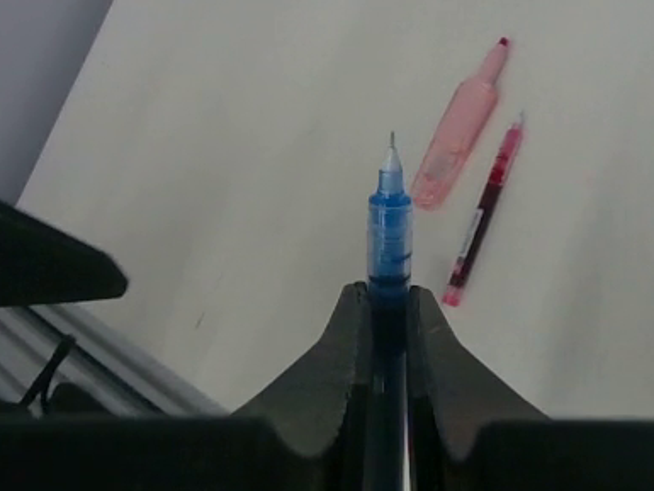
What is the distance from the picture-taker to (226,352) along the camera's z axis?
47.5 cm

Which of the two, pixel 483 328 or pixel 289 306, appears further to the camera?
pixel 289 306

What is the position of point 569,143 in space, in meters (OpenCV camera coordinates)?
(0.139, -0.058, 0.367)

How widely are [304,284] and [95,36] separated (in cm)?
37.7

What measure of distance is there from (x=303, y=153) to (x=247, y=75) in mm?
97

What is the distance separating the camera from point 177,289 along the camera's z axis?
1.693ft

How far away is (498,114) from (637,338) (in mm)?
156

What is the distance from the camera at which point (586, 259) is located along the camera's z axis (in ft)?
1.139

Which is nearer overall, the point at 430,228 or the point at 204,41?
the point at 430,228

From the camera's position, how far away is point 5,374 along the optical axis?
611 mm

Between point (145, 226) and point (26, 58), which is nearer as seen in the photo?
point (145, 226)

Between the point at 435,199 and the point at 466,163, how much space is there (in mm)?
29

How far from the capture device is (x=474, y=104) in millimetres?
397

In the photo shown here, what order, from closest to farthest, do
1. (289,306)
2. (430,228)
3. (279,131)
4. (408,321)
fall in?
1. (408,321)
2. (430,228)
3. (289,306)
4. (279,131)

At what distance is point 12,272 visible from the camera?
0.657 feet

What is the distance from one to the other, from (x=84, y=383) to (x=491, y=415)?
0.525 meters

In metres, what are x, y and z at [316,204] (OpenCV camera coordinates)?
(-0.006, -0.028, 0.460)

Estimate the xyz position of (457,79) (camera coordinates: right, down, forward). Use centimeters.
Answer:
(8.4, -10.7, 41.9)

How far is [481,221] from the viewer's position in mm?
382

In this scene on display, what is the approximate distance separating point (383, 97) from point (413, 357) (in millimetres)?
361

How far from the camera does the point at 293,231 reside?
0.467 metres

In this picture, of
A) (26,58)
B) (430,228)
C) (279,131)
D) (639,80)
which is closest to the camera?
(639,80)

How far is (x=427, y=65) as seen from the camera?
0.435 m
